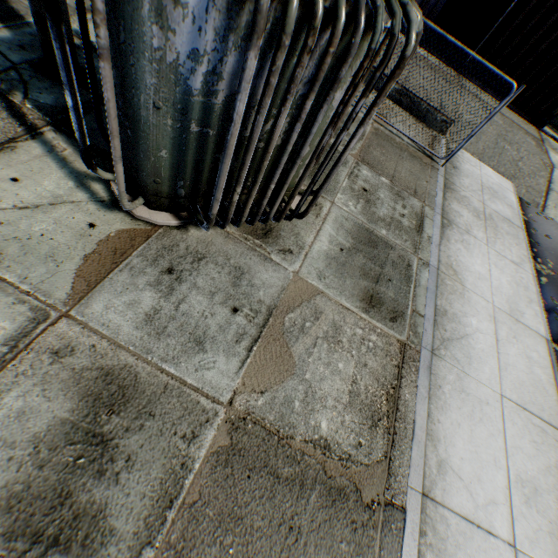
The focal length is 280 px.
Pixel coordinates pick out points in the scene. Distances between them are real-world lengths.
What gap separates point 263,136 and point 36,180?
2805 millimetres

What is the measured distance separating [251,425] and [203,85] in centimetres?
326

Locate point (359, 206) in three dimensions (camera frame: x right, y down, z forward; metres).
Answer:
(1.60, -1.45, 5.55)

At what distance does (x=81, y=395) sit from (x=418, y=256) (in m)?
5.57

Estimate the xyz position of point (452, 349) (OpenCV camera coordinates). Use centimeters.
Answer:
(282, 114, 452)

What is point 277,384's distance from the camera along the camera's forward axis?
3.22m

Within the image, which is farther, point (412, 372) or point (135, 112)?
point (412, 372)

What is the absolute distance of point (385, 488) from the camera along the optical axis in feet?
10.1

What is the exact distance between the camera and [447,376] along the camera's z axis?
420cm

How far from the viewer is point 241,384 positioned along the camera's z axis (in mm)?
3074

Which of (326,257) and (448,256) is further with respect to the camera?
(448,256)

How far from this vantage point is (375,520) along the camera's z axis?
2.88 m

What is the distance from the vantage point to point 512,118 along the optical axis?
39.2 feet

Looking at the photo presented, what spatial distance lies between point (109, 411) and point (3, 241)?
2108 millimetres

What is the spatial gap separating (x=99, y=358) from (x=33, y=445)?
77cm

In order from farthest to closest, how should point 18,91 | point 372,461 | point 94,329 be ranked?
point 18,91 > point 372,461 > point 94,329

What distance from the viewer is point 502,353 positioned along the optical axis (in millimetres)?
4906

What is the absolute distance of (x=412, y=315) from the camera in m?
4.57

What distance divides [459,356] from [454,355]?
0.38 feet

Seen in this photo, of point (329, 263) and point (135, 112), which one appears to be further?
point (329, 263)

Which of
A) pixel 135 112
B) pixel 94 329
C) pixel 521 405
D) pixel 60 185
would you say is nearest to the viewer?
pixel 135 112

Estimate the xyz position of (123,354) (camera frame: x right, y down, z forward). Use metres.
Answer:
(-1.56, 0.76, 2.80)

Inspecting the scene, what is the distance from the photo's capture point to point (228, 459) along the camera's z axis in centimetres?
269
